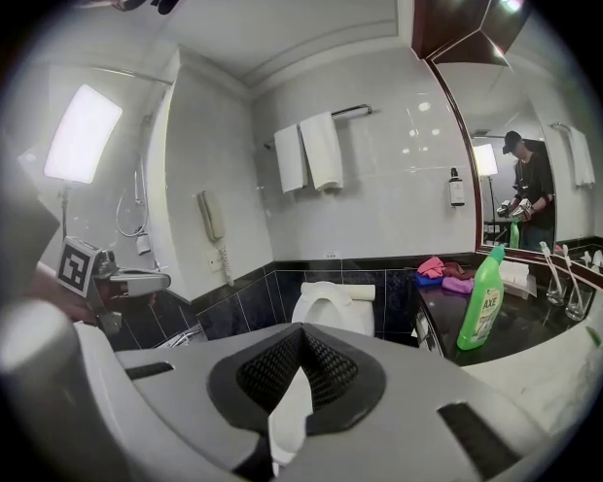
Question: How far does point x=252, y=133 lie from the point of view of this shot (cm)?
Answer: Approximately 84.9 centimeters

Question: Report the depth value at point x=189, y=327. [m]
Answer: Approximately 0.591 meters

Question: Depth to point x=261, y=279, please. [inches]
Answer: Approximately 33.6 inches

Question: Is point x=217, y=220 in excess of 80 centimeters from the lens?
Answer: No

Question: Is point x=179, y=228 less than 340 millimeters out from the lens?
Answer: No

